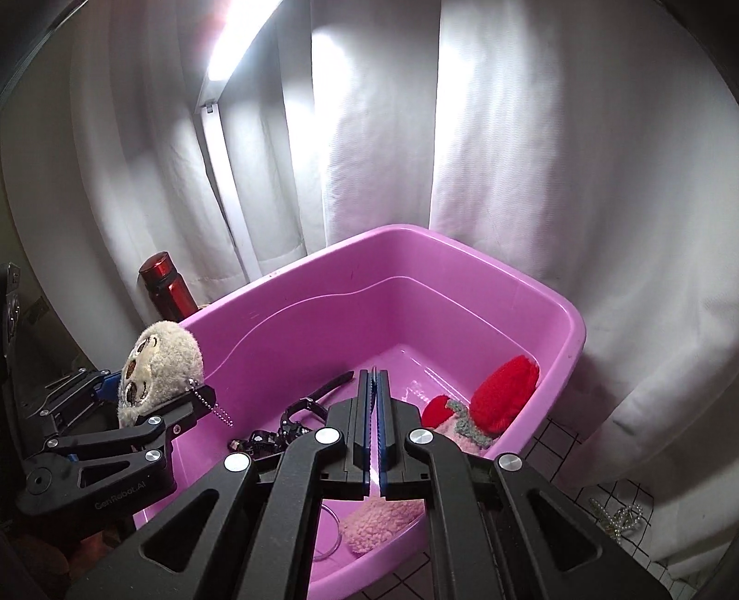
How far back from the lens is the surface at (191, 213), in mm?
404 mm from the camera.
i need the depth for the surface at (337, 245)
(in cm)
The camera is 29.9 cm from the surface at (337, 245).
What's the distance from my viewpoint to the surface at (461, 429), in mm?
Close to 186 mm.
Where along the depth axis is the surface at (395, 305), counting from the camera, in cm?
Its depth is about 37.6 cm.
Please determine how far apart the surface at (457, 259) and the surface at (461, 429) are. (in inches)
It comes to 6.7 in.
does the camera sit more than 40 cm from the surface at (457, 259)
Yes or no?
no
